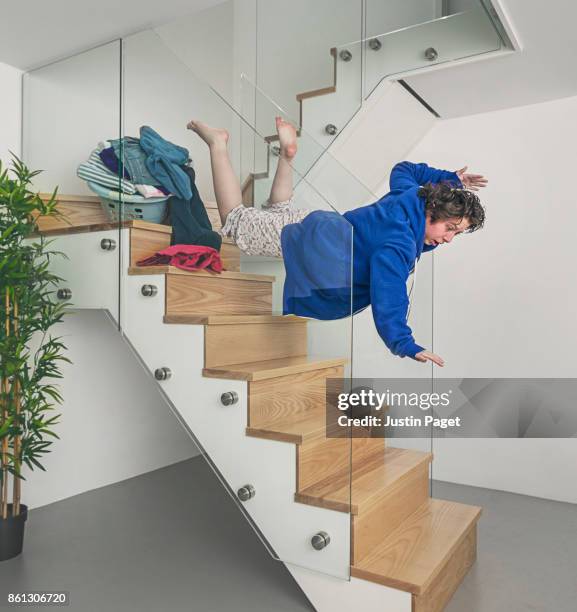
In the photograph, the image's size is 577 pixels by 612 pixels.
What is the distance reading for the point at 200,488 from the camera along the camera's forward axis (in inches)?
126

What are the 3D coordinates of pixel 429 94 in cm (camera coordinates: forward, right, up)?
(314, 77, 115)

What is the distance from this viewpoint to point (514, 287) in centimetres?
327

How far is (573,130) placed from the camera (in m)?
3.10

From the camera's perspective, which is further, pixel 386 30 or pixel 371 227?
pixel 386 30

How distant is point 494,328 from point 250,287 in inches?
66.4

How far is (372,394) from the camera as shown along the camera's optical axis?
7.30ft

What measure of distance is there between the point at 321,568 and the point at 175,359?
2.89ft

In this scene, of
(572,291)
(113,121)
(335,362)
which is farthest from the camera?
(572,291)

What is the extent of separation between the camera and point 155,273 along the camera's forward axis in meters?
2.22

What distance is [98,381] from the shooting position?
3.10 meters

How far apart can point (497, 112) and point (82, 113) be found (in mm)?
2263

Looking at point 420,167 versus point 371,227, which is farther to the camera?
point 420,167

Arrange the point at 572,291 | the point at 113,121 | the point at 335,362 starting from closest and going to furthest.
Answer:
the point at 335,362 → the point at 113,121 → the point at 572,291

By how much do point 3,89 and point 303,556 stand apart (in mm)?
2392

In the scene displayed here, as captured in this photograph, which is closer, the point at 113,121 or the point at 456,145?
the point at 113,121

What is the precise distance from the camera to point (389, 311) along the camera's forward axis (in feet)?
6.48

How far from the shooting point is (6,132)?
2654 mm

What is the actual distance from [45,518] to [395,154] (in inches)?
107

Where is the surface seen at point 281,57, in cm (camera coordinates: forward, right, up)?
(321, -4, 138)

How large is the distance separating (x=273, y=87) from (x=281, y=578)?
2.46m

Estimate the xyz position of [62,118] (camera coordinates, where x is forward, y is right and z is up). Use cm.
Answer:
(259, -102, 84)

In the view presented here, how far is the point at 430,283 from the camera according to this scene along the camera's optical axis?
2891 millimetres
